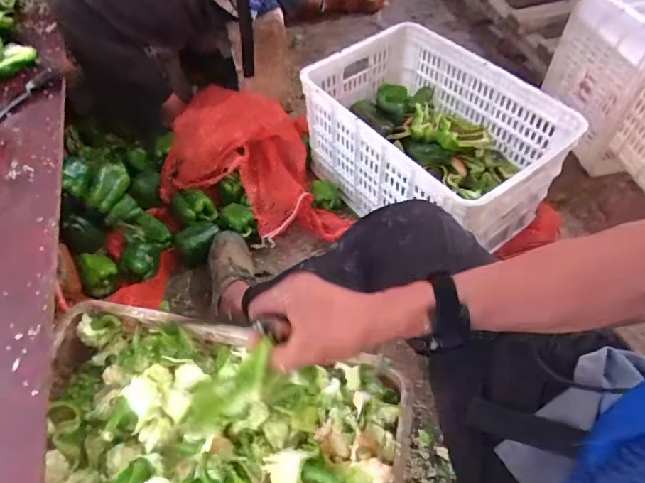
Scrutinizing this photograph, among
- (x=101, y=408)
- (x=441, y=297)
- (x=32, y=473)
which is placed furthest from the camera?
(x=101, y=408)

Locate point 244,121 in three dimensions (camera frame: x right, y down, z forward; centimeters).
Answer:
(-19.5, -30.0, 108.9)

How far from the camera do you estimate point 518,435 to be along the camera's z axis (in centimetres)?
44.0

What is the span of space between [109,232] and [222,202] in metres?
0.28

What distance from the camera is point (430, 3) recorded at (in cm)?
141.0

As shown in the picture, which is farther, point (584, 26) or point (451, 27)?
point (451, 27)

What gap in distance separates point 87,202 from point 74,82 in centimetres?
34.6

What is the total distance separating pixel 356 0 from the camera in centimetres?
156.1

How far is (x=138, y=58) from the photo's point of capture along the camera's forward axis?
108.9cm

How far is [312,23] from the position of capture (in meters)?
1.44

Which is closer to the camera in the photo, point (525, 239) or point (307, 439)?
point (307, 439)

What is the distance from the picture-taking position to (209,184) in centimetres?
108.0

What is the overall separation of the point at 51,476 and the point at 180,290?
48.8cm

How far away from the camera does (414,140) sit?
102.4 centimetres

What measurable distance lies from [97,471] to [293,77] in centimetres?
113.6

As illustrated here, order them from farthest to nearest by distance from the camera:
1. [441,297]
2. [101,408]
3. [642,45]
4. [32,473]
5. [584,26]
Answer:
[584,26] > [642,45] > [101,408] > [32,473] > [441,297]

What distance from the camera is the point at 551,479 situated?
40.5 centimetres

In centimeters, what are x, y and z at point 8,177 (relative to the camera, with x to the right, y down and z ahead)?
(-52.5, -10.6, 72.7)

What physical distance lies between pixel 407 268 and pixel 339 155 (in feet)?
1.62

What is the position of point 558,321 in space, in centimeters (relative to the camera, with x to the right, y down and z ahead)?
(21.4, 7.2, 39.3)

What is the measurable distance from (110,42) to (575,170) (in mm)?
1184

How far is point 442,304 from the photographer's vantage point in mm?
401

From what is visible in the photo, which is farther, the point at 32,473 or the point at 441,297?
the point at 32,473
